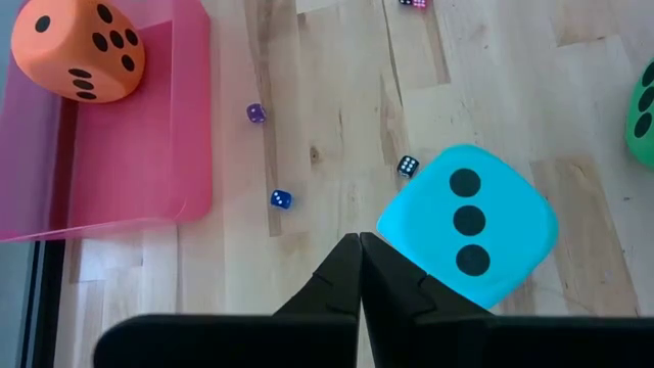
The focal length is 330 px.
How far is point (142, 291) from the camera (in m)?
0.31
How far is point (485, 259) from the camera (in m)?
0.17
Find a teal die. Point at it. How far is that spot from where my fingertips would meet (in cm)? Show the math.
Where the fingertips would meet: pixel (360, 245), depth: about 11.0 cm
Teal die: pixel (469, 222), depth: about 18.1 cm
Ahead = object depth - fingertip depth = 18.1 - 11.0 = 7.1 cm
Right of the fingertips: about 6.6 cm
Down from the fingertips: about 0.0 cm
Distance = sqrt(ahead^2 + right^2 + down^2) = sqrt(7.1^2 + 6.6^2 + 0.0^2) = 9.7 cm
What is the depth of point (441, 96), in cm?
28.2
